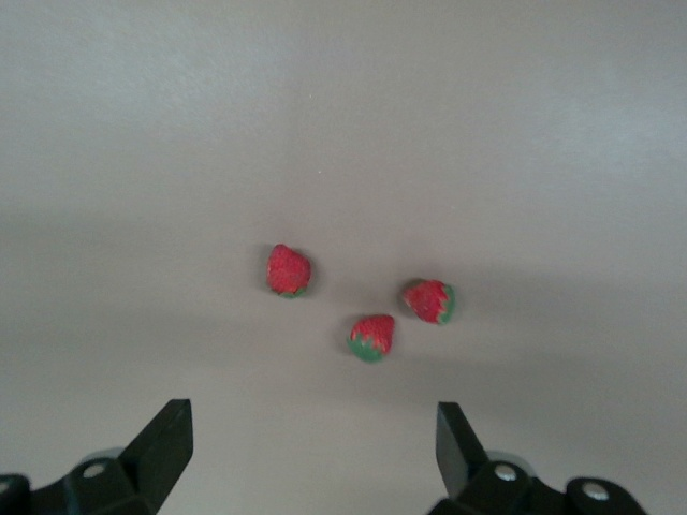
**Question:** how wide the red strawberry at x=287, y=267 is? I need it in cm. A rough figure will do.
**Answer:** I'd estimate 3 centimeters.

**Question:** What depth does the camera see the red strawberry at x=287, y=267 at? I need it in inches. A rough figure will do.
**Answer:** 11 inches from the camera.

